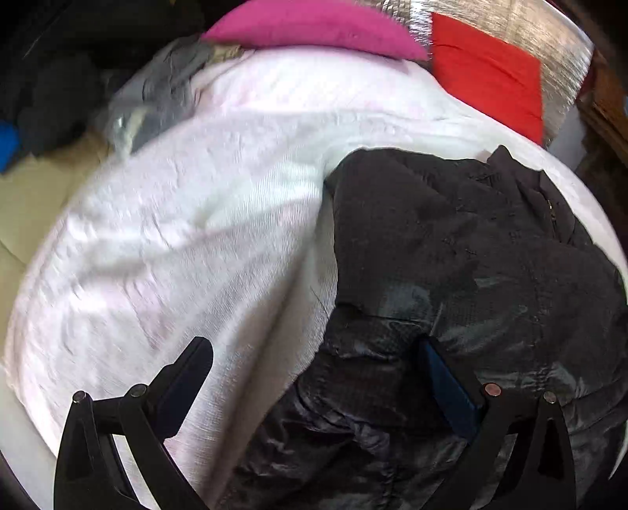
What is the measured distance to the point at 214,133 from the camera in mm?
281

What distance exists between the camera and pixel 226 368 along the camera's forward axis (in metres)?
0.121

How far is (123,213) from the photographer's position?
0.208 metres

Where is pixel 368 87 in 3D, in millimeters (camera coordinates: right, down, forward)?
(91, -295, 302)

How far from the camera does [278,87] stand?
12.85 inches

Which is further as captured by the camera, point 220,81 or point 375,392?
point 220,81

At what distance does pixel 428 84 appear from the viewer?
1.003 feet

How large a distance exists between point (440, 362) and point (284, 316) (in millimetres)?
91

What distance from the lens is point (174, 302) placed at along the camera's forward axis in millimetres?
147

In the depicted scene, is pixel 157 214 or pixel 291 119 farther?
pixel 291 119

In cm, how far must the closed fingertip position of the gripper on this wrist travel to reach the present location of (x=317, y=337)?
0.7

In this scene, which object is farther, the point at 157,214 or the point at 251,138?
the point at 251,138

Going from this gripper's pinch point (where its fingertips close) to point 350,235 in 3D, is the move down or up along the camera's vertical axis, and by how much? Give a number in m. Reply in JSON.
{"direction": "up", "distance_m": 0.052}

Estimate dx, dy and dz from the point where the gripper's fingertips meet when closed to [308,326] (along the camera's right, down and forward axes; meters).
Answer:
(-0.002, -0.001, 0.008)

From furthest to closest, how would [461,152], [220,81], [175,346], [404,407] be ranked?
[220,81] → [461,152] → [175,346] → [404,407]

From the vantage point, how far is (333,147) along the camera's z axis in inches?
9.09

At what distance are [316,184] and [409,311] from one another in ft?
0.414

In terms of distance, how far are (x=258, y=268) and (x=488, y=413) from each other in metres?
0.143

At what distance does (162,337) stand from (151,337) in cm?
1.0

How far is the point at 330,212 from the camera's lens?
0.185 m

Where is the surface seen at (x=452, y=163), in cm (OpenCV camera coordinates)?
(14.7, -11.1, 20.4)

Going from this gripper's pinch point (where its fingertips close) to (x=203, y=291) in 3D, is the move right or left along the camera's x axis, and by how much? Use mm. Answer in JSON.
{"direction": "left", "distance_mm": 72}

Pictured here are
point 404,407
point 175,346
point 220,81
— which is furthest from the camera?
point 220,81

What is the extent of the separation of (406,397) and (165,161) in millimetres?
348

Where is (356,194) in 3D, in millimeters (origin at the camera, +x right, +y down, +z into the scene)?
(27, -45, 140)

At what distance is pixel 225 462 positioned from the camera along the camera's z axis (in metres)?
0.099

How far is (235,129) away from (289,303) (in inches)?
10.67
